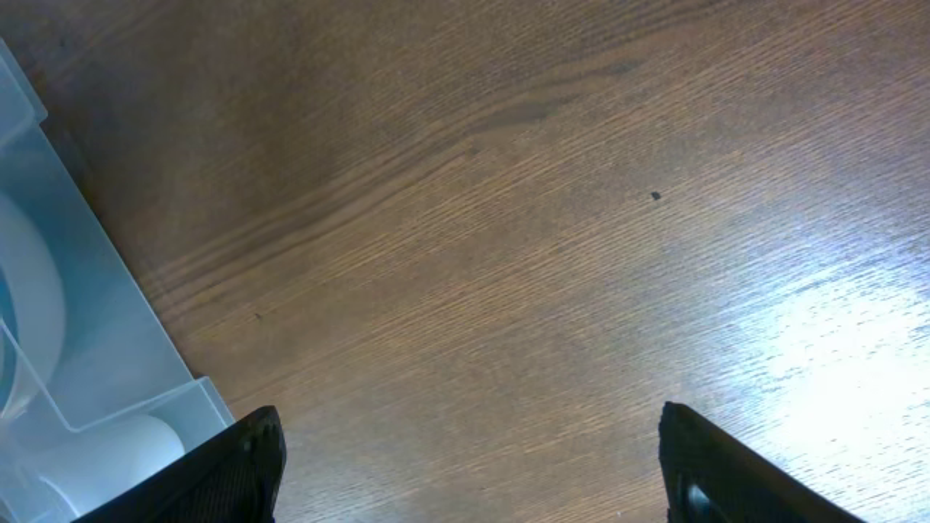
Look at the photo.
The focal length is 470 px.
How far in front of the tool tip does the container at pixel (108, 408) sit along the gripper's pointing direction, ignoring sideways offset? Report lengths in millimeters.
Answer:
Still 192 millimeters.
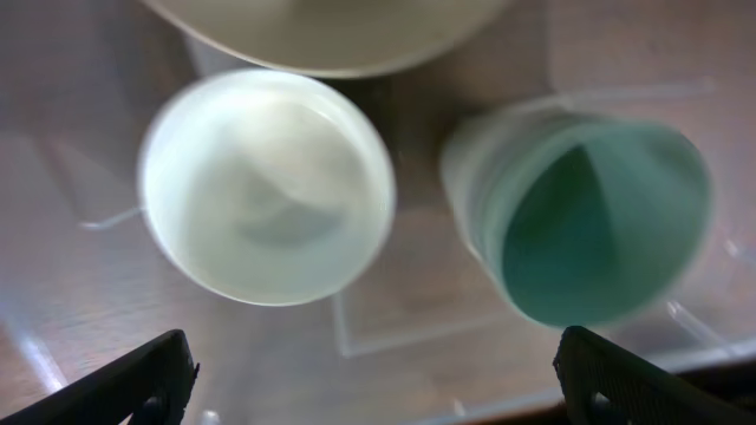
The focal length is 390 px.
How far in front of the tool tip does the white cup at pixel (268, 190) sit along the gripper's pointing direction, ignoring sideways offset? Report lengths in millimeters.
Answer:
Still 132 millimeters.
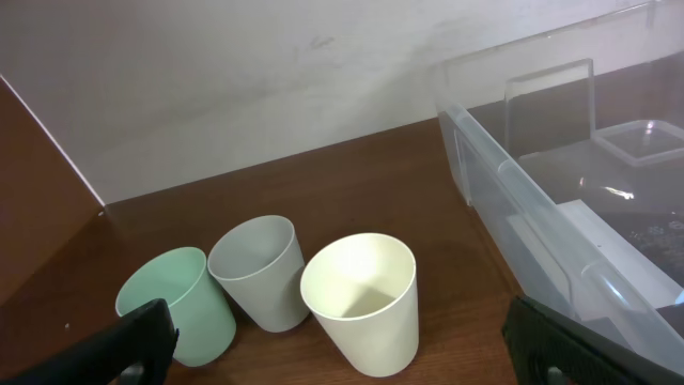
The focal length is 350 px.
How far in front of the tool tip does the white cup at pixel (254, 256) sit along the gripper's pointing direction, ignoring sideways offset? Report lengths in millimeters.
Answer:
Still 201 millimeters.
